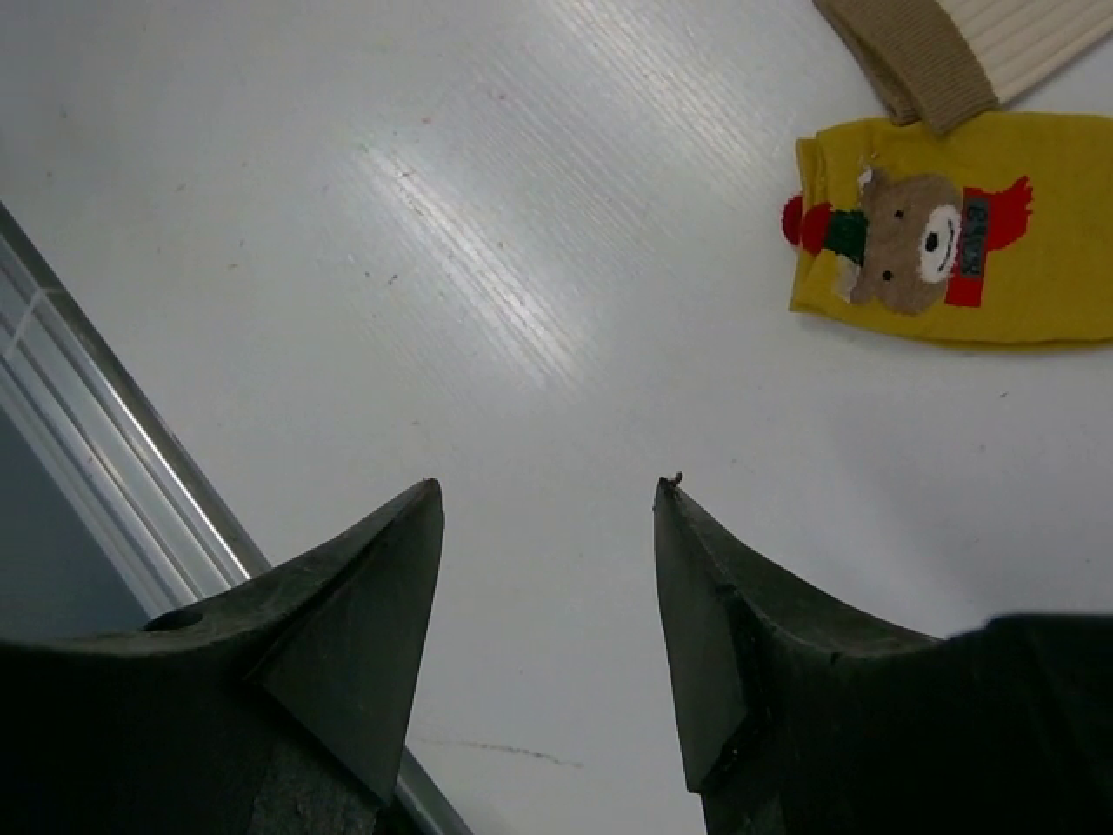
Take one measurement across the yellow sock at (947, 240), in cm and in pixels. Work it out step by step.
Real size ≈ 7.4 cm
Edges: (947, 136), (947, 340)
Apparent size = 340 - 136 = 204 px
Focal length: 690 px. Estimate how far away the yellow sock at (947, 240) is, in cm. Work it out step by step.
Depth = focal length × real size / apparent size = 690 × 7.4 / 204 = 25.0 cm
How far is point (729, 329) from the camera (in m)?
0.293
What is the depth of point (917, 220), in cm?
25.3
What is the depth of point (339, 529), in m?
0.382
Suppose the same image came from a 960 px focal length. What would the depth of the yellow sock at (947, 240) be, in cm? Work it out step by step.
Depth = focal length × real size / apparent size = 960 × 7.4 / 204 = 34.8 cm
